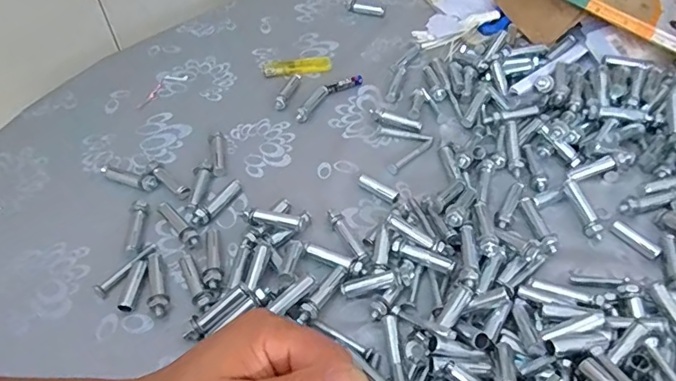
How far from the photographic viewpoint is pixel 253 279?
14.62 inches

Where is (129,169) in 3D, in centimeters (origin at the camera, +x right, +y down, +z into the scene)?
(-19.8, -2.0, 46.8)

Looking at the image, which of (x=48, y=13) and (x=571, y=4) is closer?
(x=571, y=4)

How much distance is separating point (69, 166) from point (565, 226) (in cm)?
45.3

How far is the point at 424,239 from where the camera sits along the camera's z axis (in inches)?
15.18

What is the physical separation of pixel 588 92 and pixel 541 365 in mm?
307

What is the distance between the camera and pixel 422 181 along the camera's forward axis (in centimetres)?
45.1

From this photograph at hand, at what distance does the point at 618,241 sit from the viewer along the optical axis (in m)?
0.398

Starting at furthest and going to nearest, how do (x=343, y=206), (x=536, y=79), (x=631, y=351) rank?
(x=536, y=79) > (x=343, y=206) > (x=631, y=351)

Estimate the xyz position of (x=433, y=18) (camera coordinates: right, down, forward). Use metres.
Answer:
(0.120, -0.217, 0.621)

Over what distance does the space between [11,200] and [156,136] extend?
0.453 feet

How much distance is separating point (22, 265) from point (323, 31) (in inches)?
16.39

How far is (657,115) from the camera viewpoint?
0.467m

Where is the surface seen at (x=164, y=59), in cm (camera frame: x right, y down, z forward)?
(-20.5, -15.5, 57.9)

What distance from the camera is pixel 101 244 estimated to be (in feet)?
1.326

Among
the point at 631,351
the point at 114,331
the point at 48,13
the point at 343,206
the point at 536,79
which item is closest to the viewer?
the point at 631,351

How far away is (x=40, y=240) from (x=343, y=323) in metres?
0.265

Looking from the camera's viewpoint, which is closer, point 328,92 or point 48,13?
point 328,92

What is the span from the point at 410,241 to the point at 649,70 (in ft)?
1.048

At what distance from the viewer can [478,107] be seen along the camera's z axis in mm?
492

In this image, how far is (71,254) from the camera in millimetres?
401

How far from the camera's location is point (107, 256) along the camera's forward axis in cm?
39.5
